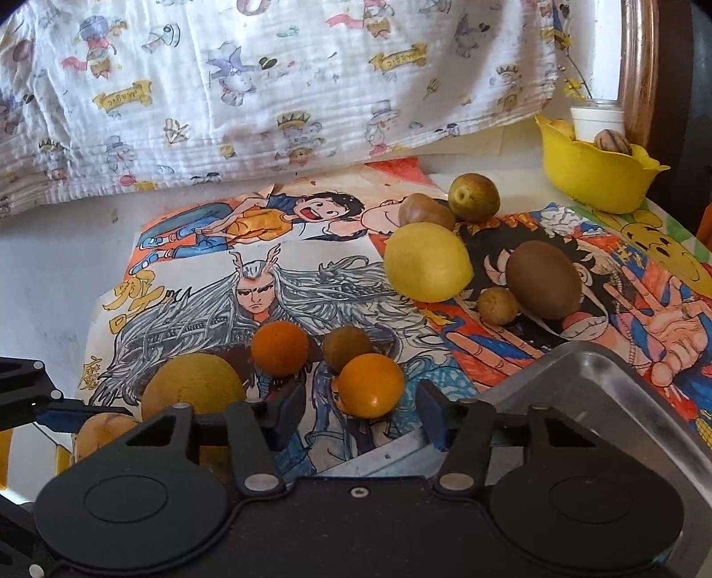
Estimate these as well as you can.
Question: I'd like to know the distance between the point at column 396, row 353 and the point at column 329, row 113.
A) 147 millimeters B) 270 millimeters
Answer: B

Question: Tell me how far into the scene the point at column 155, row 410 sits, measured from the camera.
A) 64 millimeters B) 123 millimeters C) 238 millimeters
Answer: B

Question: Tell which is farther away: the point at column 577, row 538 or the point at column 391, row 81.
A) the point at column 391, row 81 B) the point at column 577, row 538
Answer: A

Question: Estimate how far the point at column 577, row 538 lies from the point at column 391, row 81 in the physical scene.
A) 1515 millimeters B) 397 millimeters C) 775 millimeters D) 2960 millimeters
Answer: B

